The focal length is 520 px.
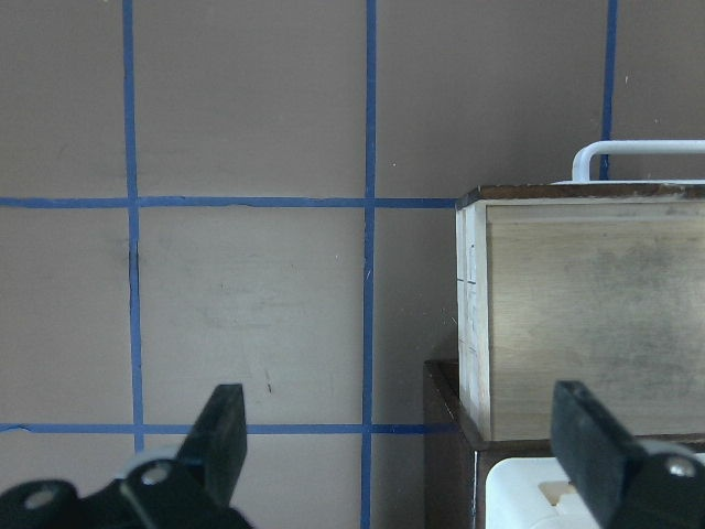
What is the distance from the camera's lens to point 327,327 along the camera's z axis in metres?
0.52

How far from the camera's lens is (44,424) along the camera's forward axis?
52.7 centimetres

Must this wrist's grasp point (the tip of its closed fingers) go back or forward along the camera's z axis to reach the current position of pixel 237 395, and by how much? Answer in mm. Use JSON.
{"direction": "back", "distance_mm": 21}

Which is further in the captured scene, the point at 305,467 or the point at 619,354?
the point at 305,467

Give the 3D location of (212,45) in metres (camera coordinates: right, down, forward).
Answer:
(-0.145, -0.212, 0.501)

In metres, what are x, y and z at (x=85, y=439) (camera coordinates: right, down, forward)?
(-0.284, 0.181, 0.529)

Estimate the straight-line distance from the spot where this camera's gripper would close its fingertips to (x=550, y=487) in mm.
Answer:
186

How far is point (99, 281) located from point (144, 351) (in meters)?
0.08

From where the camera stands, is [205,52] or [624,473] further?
[205,52]

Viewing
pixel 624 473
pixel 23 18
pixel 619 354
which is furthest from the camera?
pixel 23 18

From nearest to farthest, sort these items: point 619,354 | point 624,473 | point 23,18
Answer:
point 624,473 → point 619,354 → point 23,18

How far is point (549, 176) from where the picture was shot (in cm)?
51.7

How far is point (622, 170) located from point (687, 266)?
0.15 meters

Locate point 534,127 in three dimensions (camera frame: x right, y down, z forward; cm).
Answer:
(17.3, -13.6, 51.3)

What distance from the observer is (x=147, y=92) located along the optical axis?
50.3 centimetres

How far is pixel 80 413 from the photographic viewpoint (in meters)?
0.53

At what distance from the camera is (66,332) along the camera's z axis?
1.706 ft

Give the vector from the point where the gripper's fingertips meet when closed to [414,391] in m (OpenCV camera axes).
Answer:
(0.043, 0.094, 0.372)

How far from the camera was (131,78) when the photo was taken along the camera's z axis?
50.2 centimetres

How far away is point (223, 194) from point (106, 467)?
12.13 inches

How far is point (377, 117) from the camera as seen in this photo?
1.672ft

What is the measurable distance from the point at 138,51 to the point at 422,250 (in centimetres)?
34.0

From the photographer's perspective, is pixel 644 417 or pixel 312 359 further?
pixel 312 359

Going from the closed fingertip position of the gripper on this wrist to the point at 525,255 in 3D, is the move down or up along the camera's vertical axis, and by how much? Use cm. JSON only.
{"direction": "up", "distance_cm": 4.5}

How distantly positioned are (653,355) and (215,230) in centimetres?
40.6

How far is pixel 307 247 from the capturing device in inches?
20.39

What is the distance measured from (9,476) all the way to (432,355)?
456mm
